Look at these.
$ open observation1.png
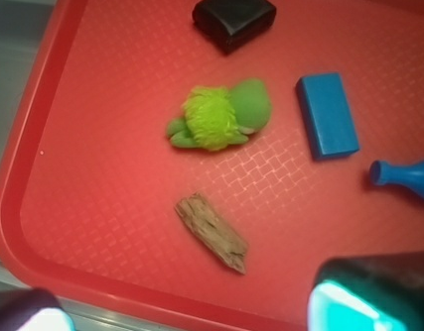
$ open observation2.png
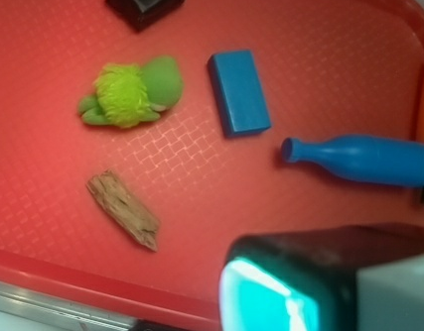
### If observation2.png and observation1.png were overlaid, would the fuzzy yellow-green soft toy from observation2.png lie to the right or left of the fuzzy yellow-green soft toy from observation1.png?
left

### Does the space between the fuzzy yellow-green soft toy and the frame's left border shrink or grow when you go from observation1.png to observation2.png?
shrink

